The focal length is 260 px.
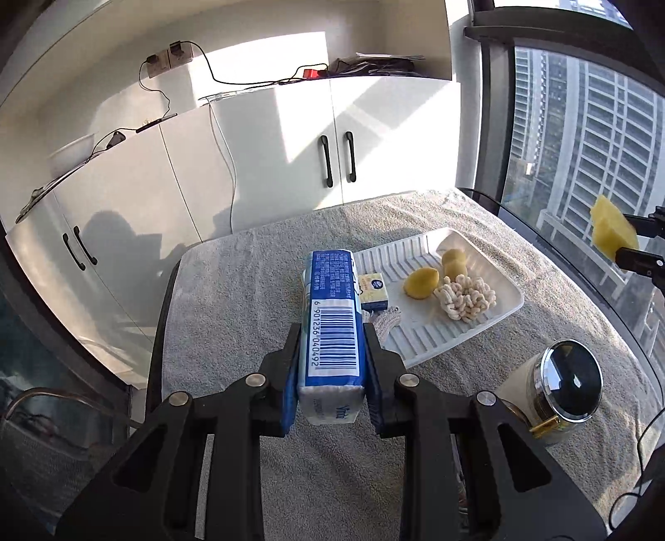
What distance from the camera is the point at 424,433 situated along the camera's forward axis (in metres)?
0.051

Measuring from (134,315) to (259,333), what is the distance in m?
0.652

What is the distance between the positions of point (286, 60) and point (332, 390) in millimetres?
995

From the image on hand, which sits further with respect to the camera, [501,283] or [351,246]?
[351,246]

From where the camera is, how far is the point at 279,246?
0.477 m

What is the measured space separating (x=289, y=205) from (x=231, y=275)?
264mm

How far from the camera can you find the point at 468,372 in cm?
25.0

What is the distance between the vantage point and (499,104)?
1.653 ft

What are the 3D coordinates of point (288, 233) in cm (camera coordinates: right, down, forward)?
(-8.3, -6.5, 50.8)

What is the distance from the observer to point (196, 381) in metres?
0.273

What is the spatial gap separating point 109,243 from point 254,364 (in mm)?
571

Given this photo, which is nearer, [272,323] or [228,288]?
[272,323]

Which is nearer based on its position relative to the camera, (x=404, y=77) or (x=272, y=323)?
(x=272, y=323)

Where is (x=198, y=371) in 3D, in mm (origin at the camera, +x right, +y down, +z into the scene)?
(-175, 139, 286)

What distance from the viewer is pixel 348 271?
117 mm

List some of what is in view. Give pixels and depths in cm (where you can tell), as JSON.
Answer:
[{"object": "blue tissue pack", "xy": [332, 325], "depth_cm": 9.5}, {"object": "small yellow box", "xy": [375, 292], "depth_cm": 32.7}, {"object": "white ridged tray", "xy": [420, 341], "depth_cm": 29.2}, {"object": "mirror-lidded jar", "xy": [557, 387]}, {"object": "grey towel", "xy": [233, 291], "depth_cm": 39.6}]

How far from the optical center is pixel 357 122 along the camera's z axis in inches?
21.10

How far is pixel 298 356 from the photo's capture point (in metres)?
0.093
